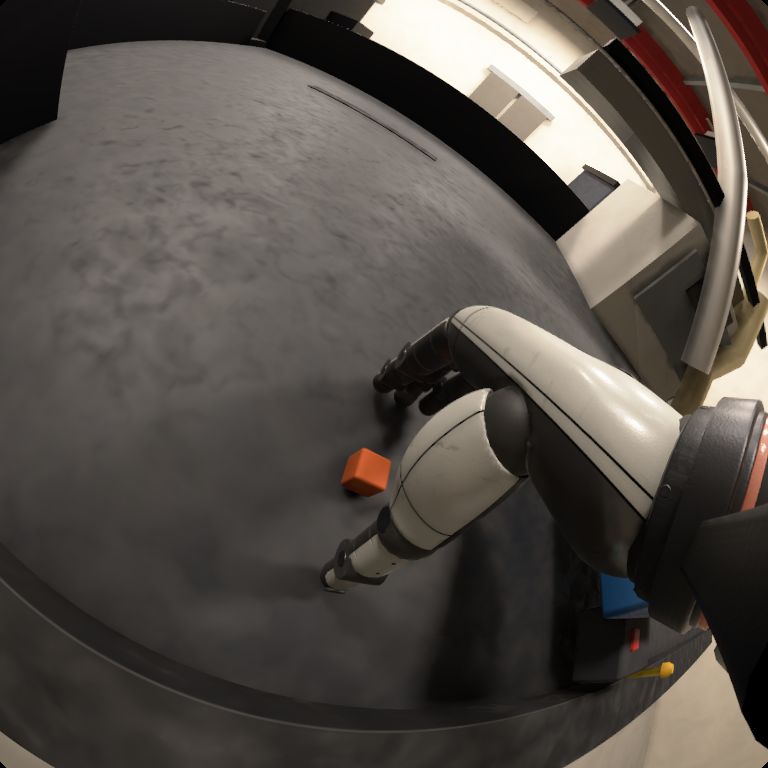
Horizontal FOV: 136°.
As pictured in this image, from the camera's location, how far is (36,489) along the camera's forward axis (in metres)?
0.105

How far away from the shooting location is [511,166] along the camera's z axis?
1.589 m

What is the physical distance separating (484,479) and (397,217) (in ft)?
1.758

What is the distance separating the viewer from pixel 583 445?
0.235 ft

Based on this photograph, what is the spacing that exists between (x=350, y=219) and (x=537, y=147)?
245.83 inches

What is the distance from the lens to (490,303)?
550 mm

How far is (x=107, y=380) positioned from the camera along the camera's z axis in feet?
0.539

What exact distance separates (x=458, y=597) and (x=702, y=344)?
4.857 ft

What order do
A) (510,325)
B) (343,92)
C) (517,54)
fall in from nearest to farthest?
(510,325) → (343,92) → (517,54)

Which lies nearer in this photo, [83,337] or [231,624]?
[231,624]

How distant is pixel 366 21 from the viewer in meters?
3.087

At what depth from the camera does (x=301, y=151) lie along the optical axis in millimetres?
480

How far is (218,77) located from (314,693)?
1208mm

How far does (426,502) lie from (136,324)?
0.774 ft

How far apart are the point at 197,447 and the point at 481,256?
0.672 meters

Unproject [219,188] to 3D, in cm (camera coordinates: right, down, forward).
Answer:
(-20.3, -24.1, 31.4)

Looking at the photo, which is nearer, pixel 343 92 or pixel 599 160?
pixel 343 92

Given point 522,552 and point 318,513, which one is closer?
point 318,513

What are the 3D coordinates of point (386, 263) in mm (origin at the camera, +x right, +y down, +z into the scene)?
(3, -163, 419)

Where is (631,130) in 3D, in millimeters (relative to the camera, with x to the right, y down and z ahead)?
(995, -1019, 740)

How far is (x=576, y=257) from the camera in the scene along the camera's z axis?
1549mm

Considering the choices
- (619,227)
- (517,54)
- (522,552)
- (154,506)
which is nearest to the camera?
(154,506)

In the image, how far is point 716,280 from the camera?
0.788 metres
